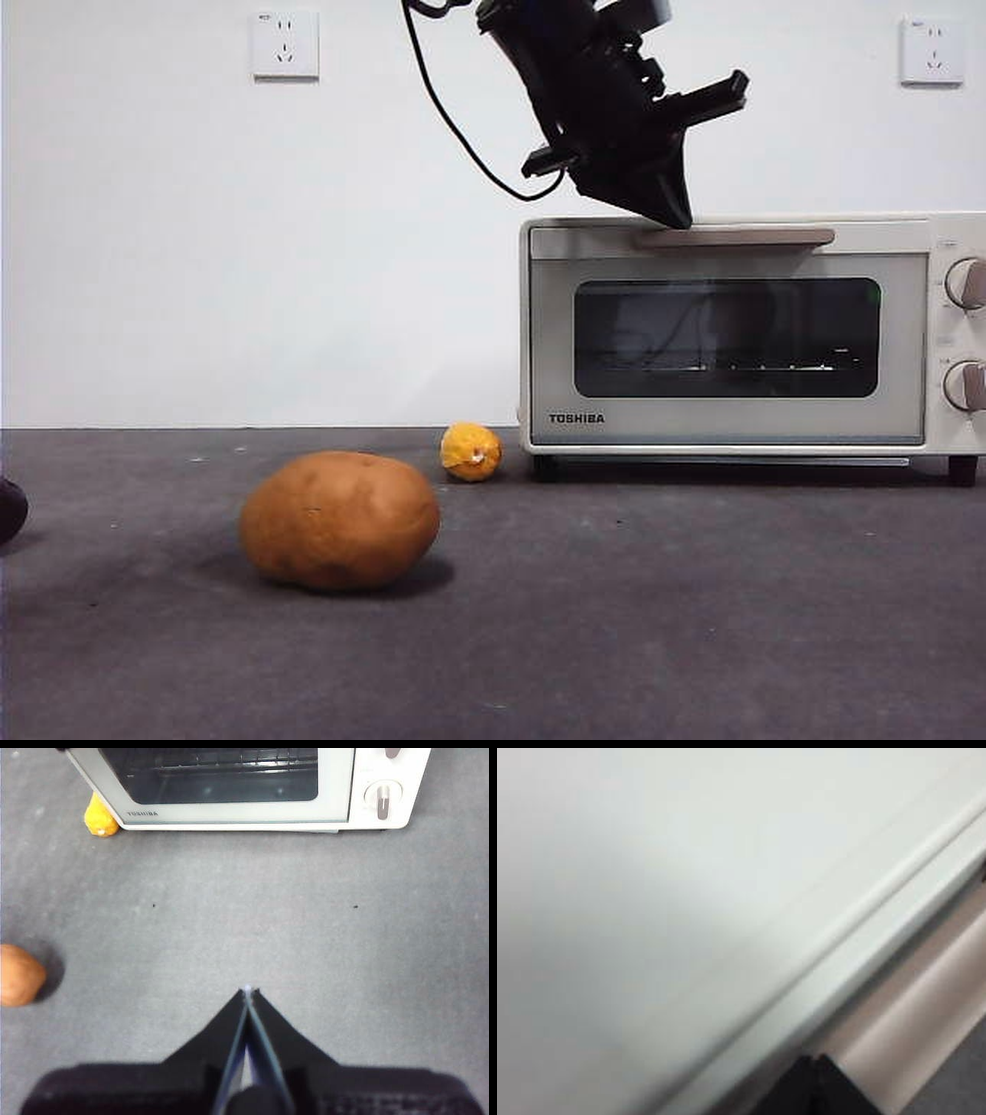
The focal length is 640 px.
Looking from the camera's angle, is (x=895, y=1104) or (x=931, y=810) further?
(x=931, y=810)

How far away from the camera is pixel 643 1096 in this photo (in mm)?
128

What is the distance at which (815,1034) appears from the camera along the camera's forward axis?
144 millimetres

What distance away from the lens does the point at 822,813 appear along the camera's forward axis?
0.159m

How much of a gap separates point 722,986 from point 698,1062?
0.055 ft

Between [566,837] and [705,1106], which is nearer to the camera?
[705,1106]

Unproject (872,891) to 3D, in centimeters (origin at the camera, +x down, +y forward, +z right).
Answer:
(-0.9, 14.7, 3.1)

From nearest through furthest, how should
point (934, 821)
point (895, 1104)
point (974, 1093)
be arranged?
1. point (895, 1104)
2. point (934, 821)
3. point (974, 1093)

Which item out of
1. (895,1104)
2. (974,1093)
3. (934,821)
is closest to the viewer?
(895,1104)

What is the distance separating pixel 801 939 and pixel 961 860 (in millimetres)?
47

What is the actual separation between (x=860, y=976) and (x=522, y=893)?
0.263 feet

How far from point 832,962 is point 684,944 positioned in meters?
0.033

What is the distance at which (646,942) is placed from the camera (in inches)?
5.70

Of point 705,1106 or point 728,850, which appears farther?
point 728,850

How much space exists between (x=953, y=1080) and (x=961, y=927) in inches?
7.80

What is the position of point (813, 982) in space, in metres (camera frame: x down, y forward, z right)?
(0.011, 0.140, 0.016)

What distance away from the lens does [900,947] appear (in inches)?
6.04

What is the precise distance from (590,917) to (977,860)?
9.4 centimetres

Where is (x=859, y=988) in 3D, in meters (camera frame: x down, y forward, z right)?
(0.013, 0.148, 0.028)

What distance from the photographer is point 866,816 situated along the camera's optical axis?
15.7 centimetres

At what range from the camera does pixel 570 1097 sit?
0.128 meters

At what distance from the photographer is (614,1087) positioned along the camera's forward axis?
0.128m

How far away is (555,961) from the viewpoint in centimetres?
14.5
